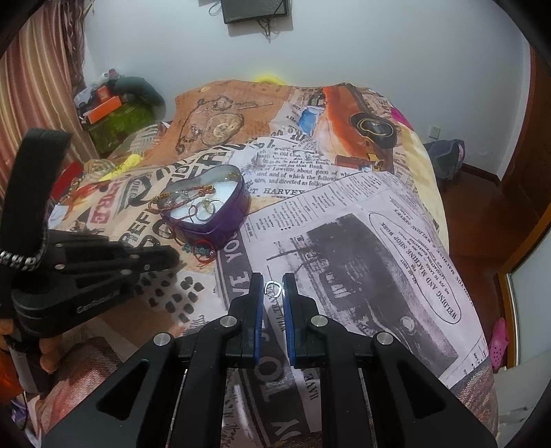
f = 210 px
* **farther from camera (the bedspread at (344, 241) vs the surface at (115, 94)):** The surface at (115, 94)
